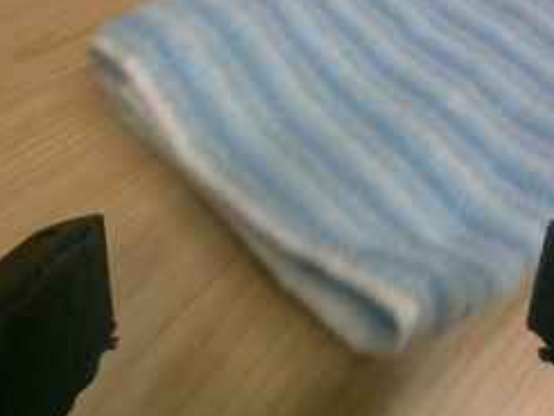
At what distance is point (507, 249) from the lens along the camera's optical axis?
127mm

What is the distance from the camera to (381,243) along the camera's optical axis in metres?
0.123

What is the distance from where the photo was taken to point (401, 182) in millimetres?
138

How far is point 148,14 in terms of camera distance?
14.6 centimetres

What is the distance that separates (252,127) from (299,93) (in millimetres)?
19

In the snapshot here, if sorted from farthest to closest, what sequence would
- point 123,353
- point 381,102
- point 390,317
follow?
point 381,102
point 123,353
point 390,317

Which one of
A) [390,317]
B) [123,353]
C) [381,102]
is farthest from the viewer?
[381,102]

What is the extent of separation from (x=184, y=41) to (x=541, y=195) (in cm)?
11.0

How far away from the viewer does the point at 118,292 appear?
5.28 inches

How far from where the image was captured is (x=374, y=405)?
0.412ft

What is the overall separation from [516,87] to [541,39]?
2.7cm

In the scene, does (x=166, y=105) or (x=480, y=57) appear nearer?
(x=166, y=105)

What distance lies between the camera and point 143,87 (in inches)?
5.38

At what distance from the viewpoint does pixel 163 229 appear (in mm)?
144

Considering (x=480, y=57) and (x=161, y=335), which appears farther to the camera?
(x=480, y=57)

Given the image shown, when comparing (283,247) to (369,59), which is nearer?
(283,247)

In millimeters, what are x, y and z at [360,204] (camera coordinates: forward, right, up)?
(133, 23, 1)

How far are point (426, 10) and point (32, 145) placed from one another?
0.138 m

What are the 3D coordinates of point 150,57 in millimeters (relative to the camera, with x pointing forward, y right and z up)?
(138, -35, 42)

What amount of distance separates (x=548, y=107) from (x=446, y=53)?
36 mm

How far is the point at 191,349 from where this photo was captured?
0.129 metres

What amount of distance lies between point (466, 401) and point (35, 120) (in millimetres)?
154

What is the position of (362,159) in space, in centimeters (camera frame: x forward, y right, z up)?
(14.0, 2.4, 1.4)
